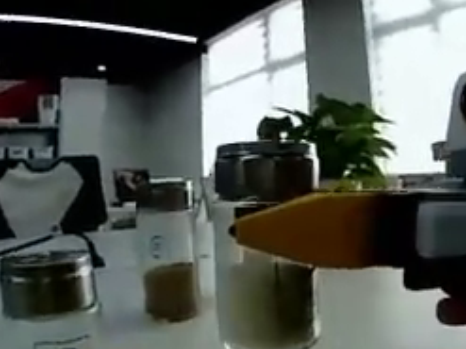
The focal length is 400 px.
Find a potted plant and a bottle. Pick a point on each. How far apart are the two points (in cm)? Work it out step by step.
Potted plant: pixel (342, 129), depth ≈ 102.4 cm
Bottle: pixel (166, 199), depth ≈ 32.9 cm
Offset in the image plane ≈ 33.7 cm
Depth offset = 102.4 - 32.9 = 69.5 cm
Total distance = √(offset in the image plane² + depth offset²) = √(33.7² + 69.5²) = 77.2 cm
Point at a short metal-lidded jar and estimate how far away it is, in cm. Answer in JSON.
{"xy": [49, 287], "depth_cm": 13.4}
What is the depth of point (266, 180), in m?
0.15
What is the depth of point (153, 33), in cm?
371.2
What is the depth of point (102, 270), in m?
0.55
